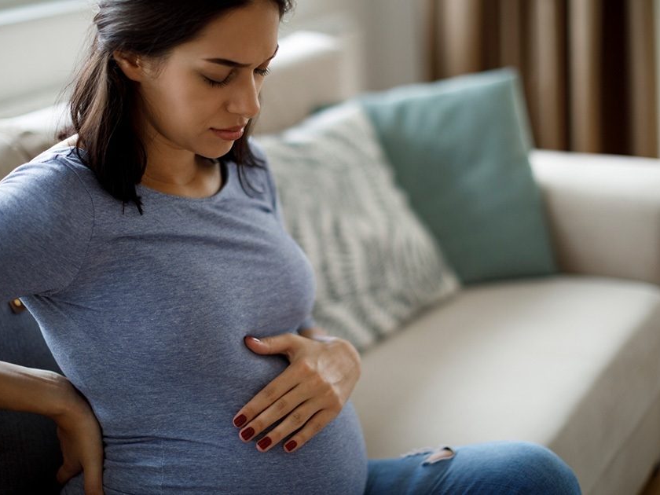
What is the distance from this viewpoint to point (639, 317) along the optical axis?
198 centimetres

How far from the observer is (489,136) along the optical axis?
2245mm

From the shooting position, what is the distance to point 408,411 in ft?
5.42

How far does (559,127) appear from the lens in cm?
315

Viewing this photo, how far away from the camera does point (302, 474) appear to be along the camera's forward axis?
1.23m

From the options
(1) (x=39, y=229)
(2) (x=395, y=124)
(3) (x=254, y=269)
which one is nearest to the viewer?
(1) (x=39, y=229)

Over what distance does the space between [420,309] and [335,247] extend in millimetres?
285

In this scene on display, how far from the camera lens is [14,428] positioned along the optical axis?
1.26 m

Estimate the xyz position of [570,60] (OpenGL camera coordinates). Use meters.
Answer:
(0.77, 0.60, -3.12)

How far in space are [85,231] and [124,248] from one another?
0.05 m

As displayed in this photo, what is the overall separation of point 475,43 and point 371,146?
1190 millimetres

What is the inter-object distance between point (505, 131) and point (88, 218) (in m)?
1.35

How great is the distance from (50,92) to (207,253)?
985mm

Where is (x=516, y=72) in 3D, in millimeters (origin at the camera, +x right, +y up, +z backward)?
(610, 572, -3189)

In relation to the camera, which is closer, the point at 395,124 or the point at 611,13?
the point at 395,124

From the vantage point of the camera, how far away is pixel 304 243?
72.4 inches

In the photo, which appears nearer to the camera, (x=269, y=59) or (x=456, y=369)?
(x=269, y=59)

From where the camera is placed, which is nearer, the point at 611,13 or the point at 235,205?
the point at 235,205

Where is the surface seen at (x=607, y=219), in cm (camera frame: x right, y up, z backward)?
(62, 6, -217)

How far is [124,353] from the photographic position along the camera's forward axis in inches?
45.0

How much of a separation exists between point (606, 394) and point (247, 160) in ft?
2.59

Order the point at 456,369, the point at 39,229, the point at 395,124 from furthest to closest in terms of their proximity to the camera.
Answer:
the point at 395,124, the point at 456,369, the point at 39,229

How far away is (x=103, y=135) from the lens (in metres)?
1.14
